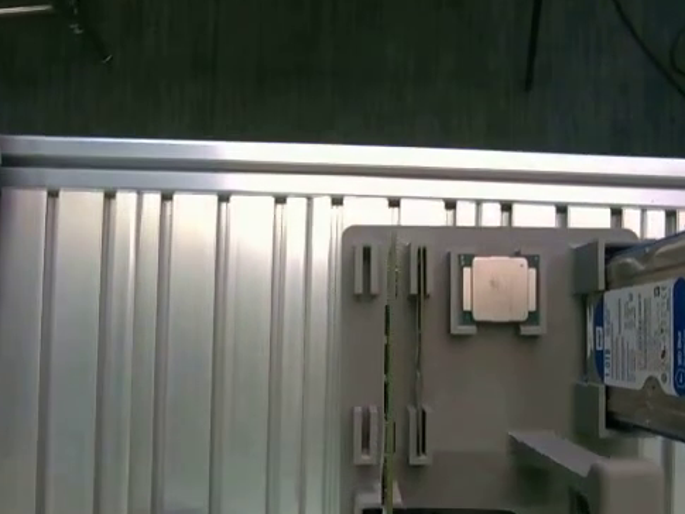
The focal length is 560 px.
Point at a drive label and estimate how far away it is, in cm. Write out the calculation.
Location: (641, 338)
Edges: (637, 285), (640, 387)
Apparent span = √((640 - 637)² + (387 - 285)²) = 102 px
Actual span ≈ 5.7 cm
Depth = focal length × actual span / apparent span = 560 × 5.7 / 102 = 31.3 cm
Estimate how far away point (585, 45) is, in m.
1.28
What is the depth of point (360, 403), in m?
0.38
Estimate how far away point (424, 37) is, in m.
1.26
